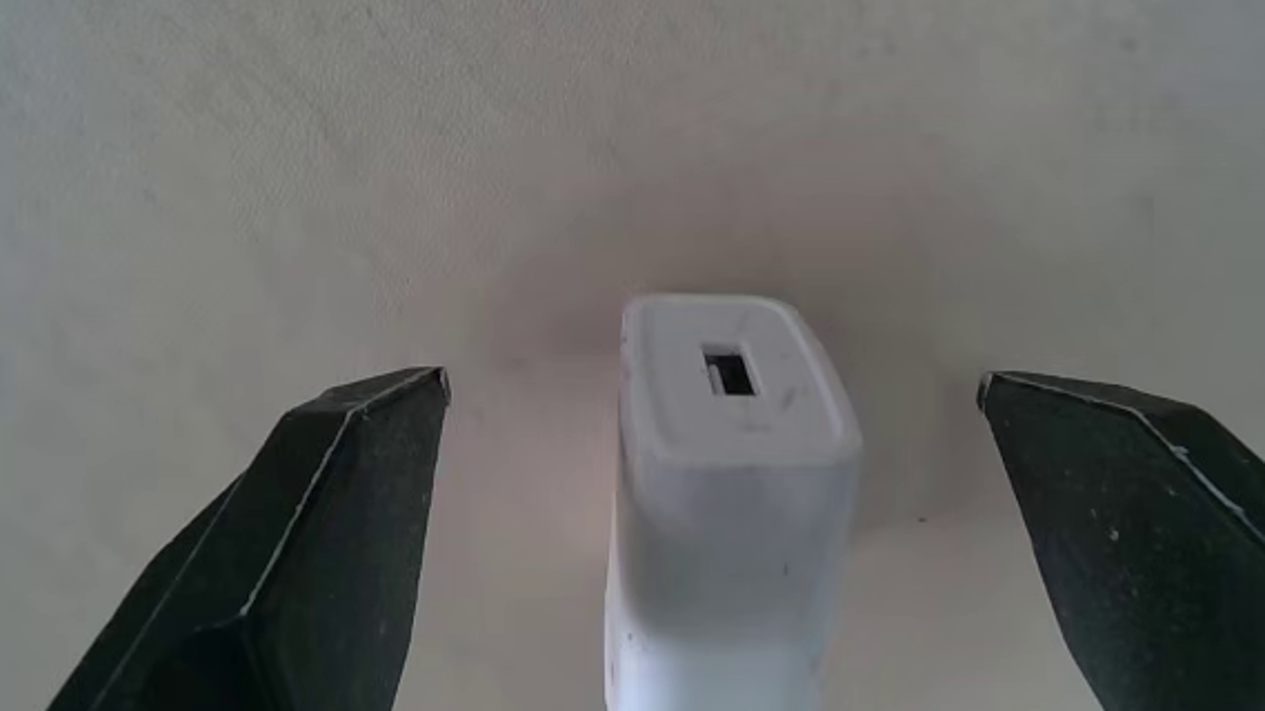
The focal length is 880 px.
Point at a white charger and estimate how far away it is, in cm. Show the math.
Position in the image: (741, 445)
Edges: (612, 540), (842, 554)
Size in pixels = √((842 − 612)² + (554 − 540)²) = 230 px
Actual size ≈ 2.3 cm
Distance = focal length × actual size ÷ size in pixels = 880 × 2.3 ÷ 230 = 8.8 cm
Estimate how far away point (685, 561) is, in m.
0.082
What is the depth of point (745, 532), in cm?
8.0
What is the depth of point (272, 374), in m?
0.116
